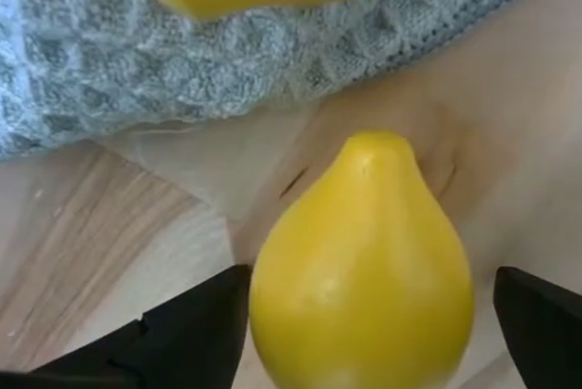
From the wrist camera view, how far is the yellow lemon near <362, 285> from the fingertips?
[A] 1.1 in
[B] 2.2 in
[A] 1.1 in
